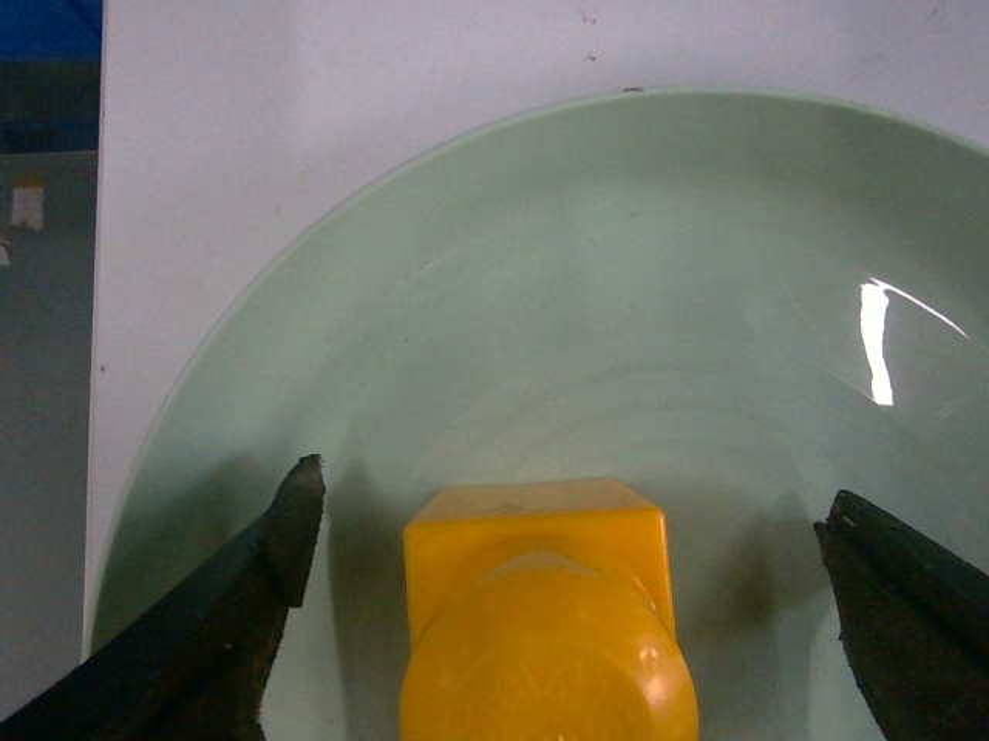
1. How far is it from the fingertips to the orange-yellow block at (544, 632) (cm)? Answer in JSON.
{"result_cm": 3.4}
